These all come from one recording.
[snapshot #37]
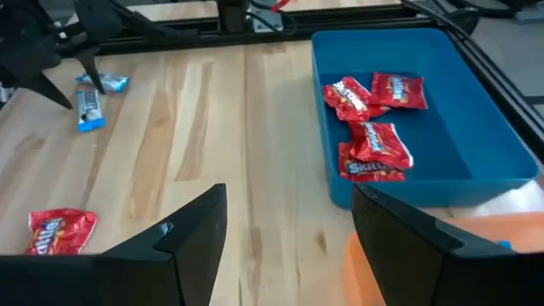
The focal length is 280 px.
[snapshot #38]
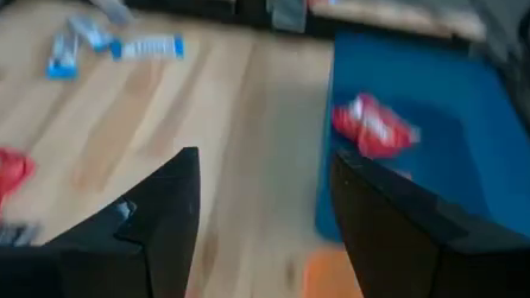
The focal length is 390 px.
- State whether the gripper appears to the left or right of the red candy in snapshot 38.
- left
